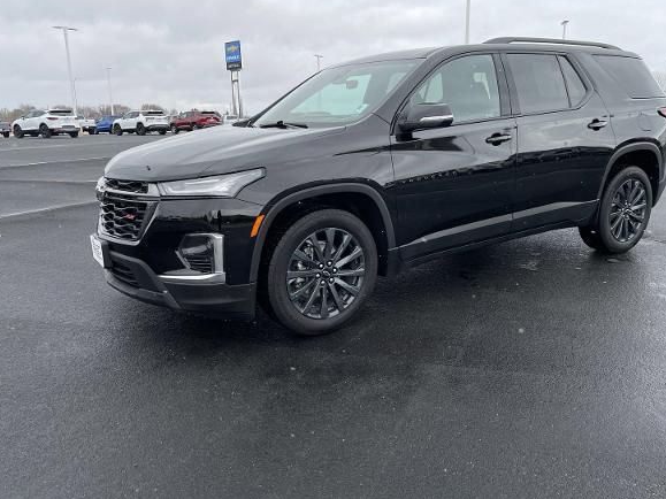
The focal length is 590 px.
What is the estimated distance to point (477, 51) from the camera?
4.48 m

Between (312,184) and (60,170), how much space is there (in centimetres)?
1262

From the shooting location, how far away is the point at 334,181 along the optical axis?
364 cm

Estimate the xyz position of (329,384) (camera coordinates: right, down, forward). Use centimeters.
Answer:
(-2, 74, 323)

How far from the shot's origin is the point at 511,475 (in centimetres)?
242

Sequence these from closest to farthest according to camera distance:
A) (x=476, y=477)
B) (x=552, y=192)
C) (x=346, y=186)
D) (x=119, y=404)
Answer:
(x=476, y=477) < (x=119, y=404) < (x=346, y=186) < (x=552, y=192)

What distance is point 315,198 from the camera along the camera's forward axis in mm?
3711

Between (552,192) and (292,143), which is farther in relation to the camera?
(552,192)

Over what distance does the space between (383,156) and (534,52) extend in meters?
1.94

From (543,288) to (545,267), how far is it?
0.63 meters

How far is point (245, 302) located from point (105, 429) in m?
1.02

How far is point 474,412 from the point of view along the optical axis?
9.55ft

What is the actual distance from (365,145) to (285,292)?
106 centimetres

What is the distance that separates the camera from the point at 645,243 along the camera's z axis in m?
6.13

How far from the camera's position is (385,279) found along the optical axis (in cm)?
512

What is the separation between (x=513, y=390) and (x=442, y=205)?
148cm

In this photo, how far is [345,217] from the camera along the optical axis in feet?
12.3

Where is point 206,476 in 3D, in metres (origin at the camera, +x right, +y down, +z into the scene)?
(-0.52, 0.94, 2.47)

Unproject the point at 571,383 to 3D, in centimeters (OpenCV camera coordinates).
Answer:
(128, 72, 318)

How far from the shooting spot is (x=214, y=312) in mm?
3472

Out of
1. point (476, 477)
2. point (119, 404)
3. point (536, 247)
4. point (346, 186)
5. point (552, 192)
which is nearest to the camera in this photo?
point (476, 477)

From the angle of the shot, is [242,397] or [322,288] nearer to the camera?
[242,397]
